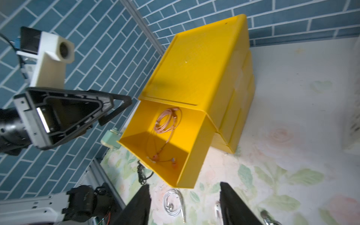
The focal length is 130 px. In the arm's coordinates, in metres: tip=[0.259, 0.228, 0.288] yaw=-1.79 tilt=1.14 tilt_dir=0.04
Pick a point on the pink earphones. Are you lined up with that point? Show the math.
Pink earphones: at (167, 120)
Where the gripper would land if lowered vertically: (242, 204)
Error right in the image ≈ -0.112 m
Error up in the image ≈ 0.161 m
Image right, in the arm's axes = (cos(yaw), sin(yaw)) = (cos(-1.79), sin(-1.79)) = (-0.217, -0.976)
Image up, in the arm's axes = (-sin(yaw), cos(yaw)) = (0.976, -0.217)
Move = error right × image right + error up × image up = -0.112 × (-0.217, -0.976) + 0.161 × (0.976, -0.217) = (0.181, 0.074) m
Target = tip + move = (0.259, 0.228) + (0.181, 0.074) = (0.440, 0.302) m
Distance to move = √(0.181² + 0.074²) = 0.196 m
Lined up (within 0.02 m)? 0.196 ≥ 0.02, so no
